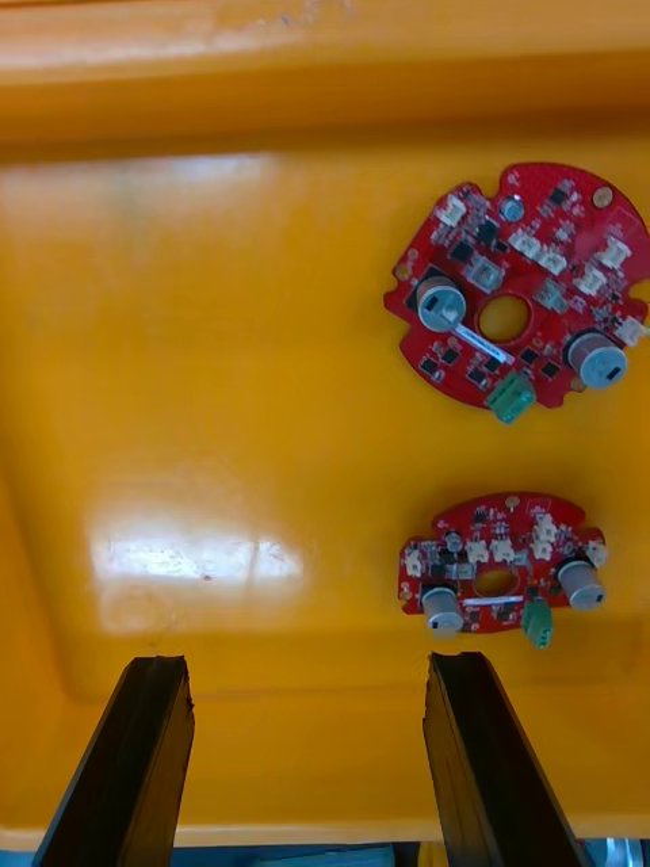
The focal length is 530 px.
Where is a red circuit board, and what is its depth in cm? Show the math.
Pixel: (565, 230)
Endpoints: (515, 369), (519, 164)
Span in the image = sqrt((519 - 515)^2 + (369 - 164)^2) = 205 px
True span: about 7.4 cm
Depth = focal length * true span / span in the image = 530 * 7.4 / 205 = 19.1 cm
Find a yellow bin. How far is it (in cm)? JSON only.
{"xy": [203, 389], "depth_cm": 21.9}
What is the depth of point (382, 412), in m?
0.222
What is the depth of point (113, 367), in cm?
21.6
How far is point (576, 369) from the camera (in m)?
0.195
